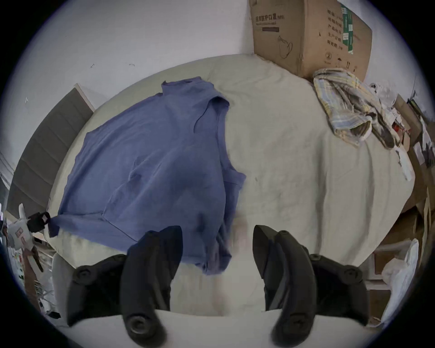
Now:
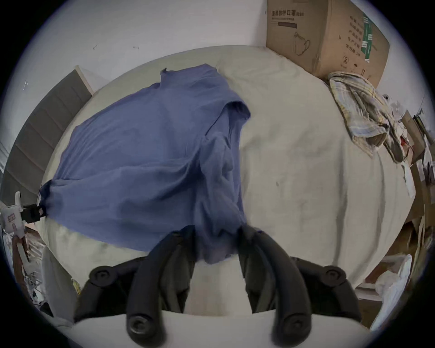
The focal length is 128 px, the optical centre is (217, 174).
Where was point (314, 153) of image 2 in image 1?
[293, 150]
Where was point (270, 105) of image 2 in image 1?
[253, 111]
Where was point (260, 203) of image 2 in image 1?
[241, 196]
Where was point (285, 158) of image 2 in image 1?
[264, 157]
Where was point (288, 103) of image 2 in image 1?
[271, 107]
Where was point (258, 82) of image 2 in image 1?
[243, 90]
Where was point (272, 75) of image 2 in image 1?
[258, 81]
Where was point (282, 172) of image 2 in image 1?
[261, 170]
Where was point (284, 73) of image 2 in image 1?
[270, 78]
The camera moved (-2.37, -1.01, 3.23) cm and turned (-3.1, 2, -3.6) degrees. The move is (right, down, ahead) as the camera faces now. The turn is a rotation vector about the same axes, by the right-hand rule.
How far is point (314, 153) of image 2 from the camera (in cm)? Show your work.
Same point in image 1: (293, 150)
Lens distortion: too large to triangulate
Depth: about 15.4 cm
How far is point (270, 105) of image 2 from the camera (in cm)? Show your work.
Same point in image 1: (253, 111)
Lens distortion: too large to triangulate
Depth: about 20.5 cm
